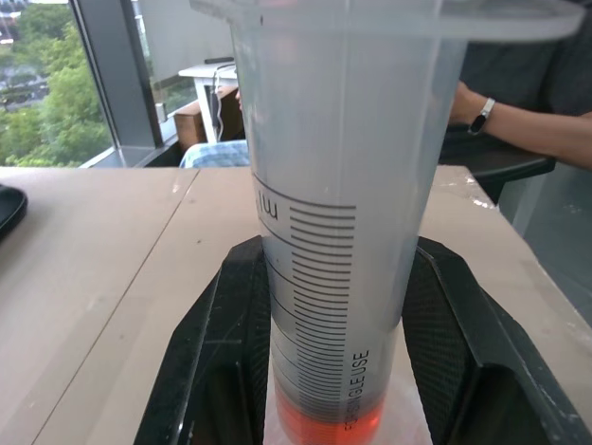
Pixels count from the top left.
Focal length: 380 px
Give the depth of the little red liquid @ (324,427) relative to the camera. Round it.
0.10 m
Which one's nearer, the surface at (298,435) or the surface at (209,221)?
the surface at (298,435)
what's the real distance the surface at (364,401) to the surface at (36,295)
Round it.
0.28 m
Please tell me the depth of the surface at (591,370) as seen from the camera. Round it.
0.23 m
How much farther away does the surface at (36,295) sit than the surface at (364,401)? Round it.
0.18 m
